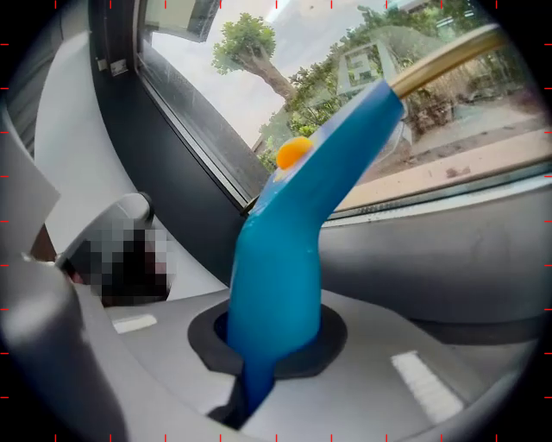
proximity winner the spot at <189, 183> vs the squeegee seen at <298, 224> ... the squeegee seen at <298, 224>
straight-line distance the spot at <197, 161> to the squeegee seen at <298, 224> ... 237 mm
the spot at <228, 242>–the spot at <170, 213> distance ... 111 mm
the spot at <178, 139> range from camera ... 185 mm
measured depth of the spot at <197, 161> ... 201 mm
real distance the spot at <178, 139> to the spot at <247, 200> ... 177 mm
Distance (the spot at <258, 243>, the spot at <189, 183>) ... 214 mm
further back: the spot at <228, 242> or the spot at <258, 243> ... the spot at <228, 242>
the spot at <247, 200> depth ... 241 mm
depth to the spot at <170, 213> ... 178 mm
